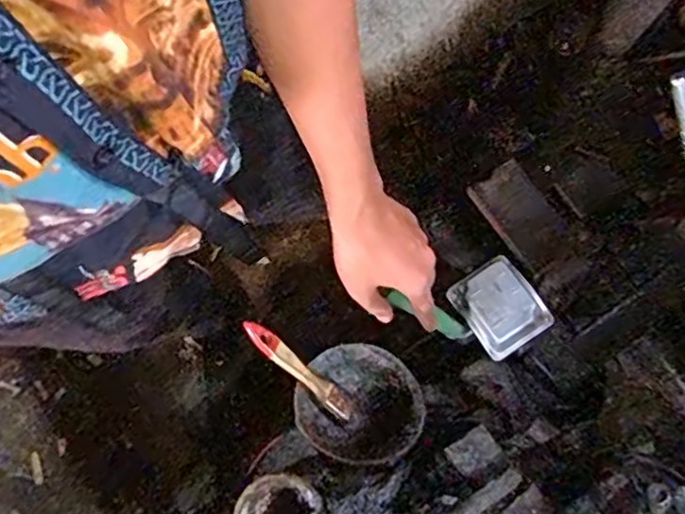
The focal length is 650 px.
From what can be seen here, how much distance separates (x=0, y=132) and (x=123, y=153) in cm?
7.2

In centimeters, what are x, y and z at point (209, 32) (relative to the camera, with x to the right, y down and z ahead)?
(-7.3, -12.3, 35.3)

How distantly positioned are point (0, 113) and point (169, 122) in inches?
3.13

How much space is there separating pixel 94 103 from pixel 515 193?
3.081 feet

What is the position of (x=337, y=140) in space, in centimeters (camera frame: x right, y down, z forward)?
(-0.3, -8.2, 45.3)

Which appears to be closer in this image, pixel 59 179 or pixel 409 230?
pixel 59 179

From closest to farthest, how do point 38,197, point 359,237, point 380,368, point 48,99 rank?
point 48,99
point 38,197
point 359,237
point 380,368

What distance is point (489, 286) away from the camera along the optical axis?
626 mm

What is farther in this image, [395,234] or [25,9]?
[395,234]

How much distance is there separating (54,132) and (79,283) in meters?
0.23

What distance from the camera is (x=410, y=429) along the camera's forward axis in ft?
2.06

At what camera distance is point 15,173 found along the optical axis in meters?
0.29

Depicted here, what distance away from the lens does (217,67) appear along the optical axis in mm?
378

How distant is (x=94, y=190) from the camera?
1.111 feet

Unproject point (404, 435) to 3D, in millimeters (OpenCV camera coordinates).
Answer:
(61, 172, 629)

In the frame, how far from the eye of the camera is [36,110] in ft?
0.91

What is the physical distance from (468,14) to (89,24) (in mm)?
1142

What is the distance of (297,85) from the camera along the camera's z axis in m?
0.43

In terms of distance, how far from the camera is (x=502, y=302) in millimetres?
619

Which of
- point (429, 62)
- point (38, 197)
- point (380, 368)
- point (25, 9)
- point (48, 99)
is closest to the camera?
point (25, 9)

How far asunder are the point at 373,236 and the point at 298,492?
0.846ft

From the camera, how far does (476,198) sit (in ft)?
3.80

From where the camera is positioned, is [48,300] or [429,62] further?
[429,62]
